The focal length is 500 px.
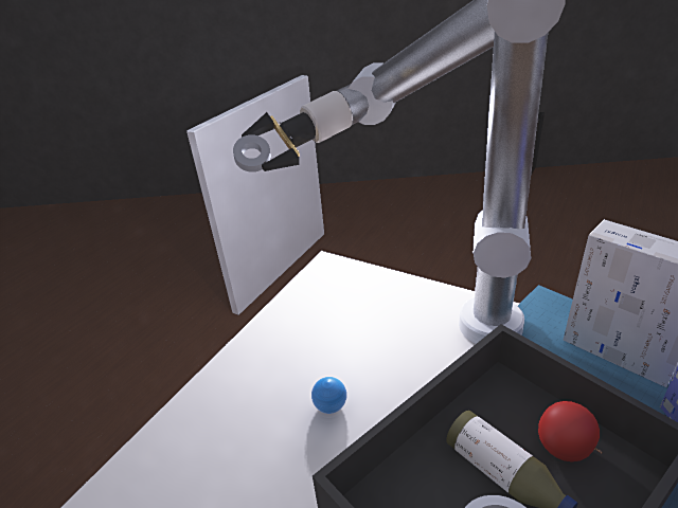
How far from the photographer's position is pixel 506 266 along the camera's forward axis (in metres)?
0.793

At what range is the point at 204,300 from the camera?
98.84 inches

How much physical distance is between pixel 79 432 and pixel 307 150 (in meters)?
1.623

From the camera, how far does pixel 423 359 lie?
0.878 meters

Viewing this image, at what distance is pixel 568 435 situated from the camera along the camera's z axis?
0.656m

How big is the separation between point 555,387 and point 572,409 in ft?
0.354

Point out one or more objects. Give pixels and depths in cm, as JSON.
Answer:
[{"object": "bottle", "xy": [506, 463], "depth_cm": 64.3}, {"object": "ball", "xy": [328, 395], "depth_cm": 76.4}]

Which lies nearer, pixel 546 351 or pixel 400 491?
pixel 400 491

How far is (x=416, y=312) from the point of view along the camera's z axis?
0.981m

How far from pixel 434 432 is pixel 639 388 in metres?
0.340

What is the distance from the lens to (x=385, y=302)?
101.5 centimetres

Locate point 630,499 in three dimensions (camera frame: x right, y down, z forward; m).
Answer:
(0.379, 0.318, 0.646)

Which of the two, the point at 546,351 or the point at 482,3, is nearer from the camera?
the point at 482,3

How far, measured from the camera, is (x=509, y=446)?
0.659m

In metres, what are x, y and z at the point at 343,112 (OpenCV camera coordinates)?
(0.008, -0.246, 0.868)

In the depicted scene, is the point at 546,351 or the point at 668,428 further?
the point at 546,351

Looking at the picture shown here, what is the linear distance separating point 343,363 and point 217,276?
1.906 metres

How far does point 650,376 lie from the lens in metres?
0.800
